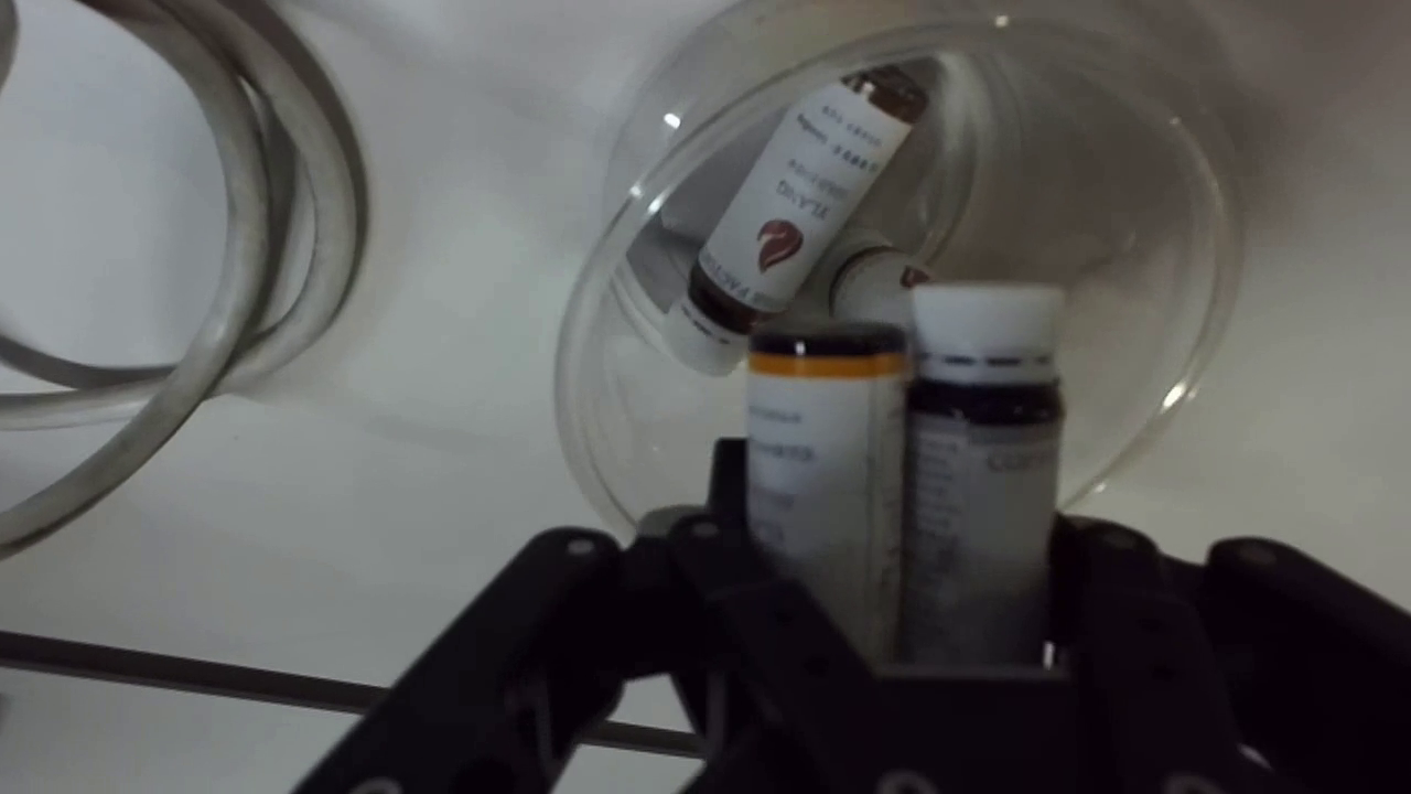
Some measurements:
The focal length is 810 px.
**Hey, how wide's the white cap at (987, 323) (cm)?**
2.1

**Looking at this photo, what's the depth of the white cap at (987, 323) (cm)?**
12.4

